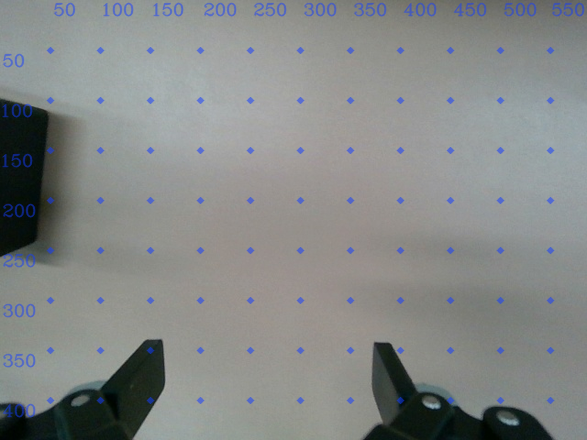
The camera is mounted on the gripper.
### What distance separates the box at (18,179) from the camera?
Approx. 52.4 cm

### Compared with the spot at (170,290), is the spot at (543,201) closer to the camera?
Yes

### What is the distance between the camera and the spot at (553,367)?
Approx. 55.0 cm

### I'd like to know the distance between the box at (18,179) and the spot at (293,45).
Approx. 45.1 cm

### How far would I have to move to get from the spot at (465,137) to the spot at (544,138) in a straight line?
Approx. 10.8 cm

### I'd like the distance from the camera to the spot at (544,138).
Approx. 49.5 cm

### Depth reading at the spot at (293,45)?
Approx. 50.4 cm

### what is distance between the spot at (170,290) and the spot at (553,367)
Approx. 62.3 cm

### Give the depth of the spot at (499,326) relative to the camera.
Approx. 54.7 cm

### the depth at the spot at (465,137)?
Approx. 50.5 cm

